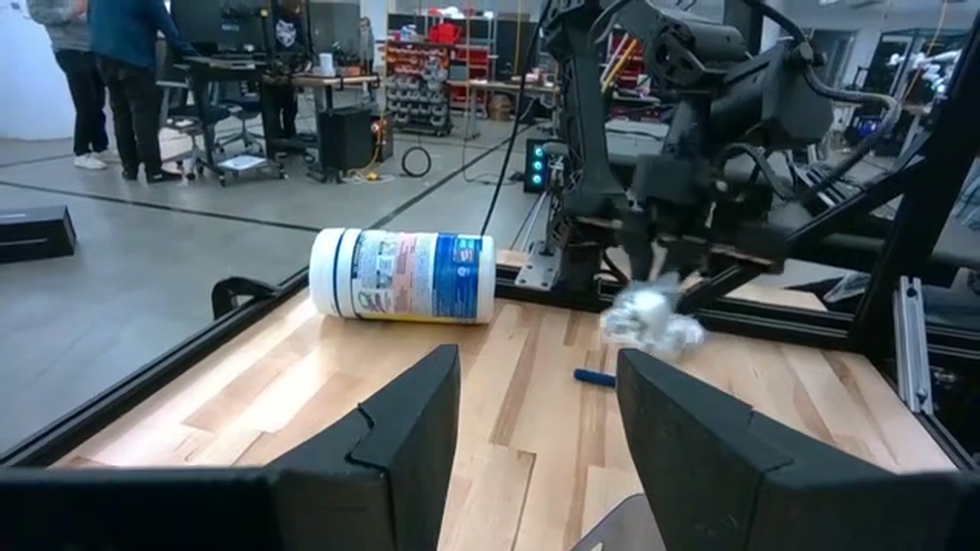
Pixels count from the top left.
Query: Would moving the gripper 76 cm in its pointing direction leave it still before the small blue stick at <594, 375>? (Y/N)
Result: N
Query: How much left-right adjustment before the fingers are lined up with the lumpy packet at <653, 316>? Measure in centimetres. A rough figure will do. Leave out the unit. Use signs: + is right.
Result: +12
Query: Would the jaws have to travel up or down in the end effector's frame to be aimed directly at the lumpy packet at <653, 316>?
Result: down
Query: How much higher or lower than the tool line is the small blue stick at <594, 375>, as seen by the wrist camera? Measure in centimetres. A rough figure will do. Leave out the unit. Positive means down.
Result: +22
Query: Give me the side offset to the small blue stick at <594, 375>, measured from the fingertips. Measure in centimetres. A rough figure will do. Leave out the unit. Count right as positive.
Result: +9
